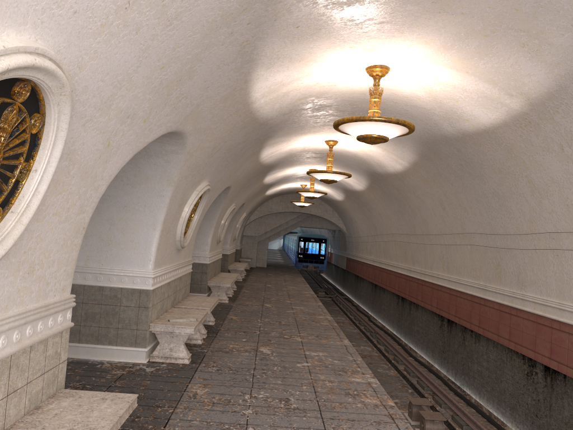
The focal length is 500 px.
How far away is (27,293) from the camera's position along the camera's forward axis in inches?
127

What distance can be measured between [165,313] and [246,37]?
188 inches

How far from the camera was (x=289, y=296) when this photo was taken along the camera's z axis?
15133 millimetres

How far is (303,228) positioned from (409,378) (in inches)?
1841

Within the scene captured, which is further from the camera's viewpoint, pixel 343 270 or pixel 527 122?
pixel 343 270

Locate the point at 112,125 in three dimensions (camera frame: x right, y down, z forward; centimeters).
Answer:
(-127, -65, 362)

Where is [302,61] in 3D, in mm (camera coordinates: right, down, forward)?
(180, -1730, 5588)

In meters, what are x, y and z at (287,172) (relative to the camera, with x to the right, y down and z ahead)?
(0.03, -1.37, 15.86)

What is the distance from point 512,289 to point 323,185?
1183cm

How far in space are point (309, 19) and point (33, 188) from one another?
9.37 ft

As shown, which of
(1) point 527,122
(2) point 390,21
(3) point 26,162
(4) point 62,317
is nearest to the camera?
(3) point 26,162

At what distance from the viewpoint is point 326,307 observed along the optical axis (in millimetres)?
21778

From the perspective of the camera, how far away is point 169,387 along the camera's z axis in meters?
5.70

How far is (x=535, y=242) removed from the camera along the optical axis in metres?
7.34

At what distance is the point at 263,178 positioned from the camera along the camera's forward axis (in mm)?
14882

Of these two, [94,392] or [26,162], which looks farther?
[94,392]

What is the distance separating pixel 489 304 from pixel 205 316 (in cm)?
508

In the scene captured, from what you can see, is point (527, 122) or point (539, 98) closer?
point (539, 98)

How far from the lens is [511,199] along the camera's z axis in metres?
7.60

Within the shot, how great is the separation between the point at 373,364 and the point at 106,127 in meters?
10.2

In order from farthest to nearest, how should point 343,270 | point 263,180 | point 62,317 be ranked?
point 343,270 → point 263,180 → point 62,317

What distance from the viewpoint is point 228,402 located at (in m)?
5.36

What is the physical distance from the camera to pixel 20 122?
2.81 meters
